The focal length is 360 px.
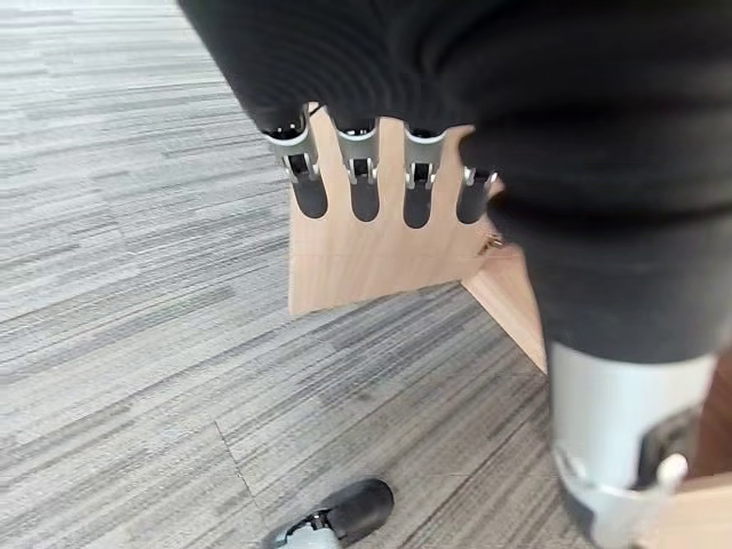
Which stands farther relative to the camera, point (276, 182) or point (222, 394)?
point (276, 182)

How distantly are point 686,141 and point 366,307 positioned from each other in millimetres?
587

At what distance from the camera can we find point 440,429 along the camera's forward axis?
54.0 centimetres

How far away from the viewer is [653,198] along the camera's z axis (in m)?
0.050

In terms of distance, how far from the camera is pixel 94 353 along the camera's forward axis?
0.480 m

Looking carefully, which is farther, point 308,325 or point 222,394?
point 308,325

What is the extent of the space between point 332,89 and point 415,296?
60.6 cm

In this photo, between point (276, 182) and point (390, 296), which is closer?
point (390, 296)

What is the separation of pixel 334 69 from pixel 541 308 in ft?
0.203

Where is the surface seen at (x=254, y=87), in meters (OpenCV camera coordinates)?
(-0.026, -0.045, 0.077)

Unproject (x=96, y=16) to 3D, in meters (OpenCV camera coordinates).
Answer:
(-0.748, -0.752, 0.952)

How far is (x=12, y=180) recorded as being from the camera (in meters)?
0.598

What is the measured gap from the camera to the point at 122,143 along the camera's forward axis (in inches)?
28.05

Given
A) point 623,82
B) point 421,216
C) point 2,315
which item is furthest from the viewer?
point 2,315

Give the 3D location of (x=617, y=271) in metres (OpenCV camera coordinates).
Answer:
(0.038, -0.004, 0.056)

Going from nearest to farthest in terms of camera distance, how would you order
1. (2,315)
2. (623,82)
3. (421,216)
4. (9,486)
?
1. (623,82)
2. (421,216)
3. (9,486)
4. (2,315)

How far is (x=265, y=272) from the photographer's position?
2.024ft

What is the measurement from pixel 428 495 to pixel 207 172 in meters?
0.711

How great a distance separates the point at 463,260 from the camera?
24.45 inches

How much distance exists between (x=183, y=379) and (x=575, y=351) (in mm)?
524

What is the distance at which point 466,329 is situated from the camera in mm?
659

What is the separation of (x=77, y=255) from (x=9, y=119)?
0.380 meters

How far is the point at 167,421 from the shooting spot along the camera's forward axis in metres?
0.458
